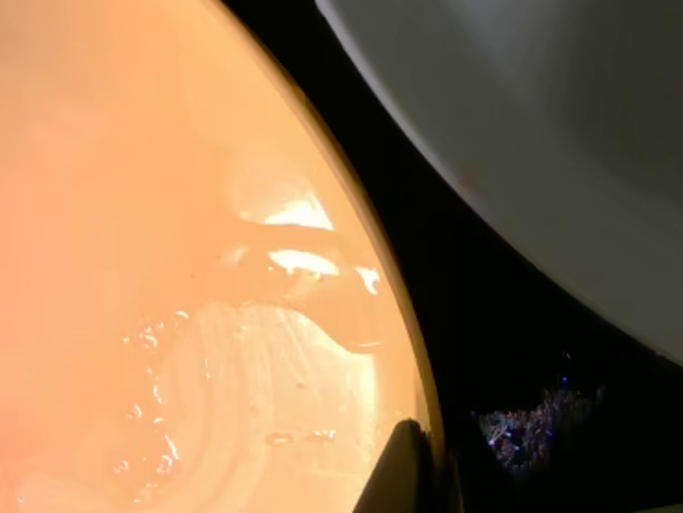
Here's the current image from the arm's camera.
<question>What is the direct line distance between the black tray floor at (539, 341) and point (658, 108)?</question>
<answer>38 millimeters.</answer>
<question>What is the direct line distance between point (582, 249) and point (124, 389)?</question>
<answer>92 millimeters.</answer>
<question>What is the direct line distance between point (100, 115) and point (343, 489)?</question>
<answer>76 millimeters.</answer>
<question>What is the direct line distance between point (76, 213) and point (198, 228)?</question>
<answer>26 millimeters.</answer>
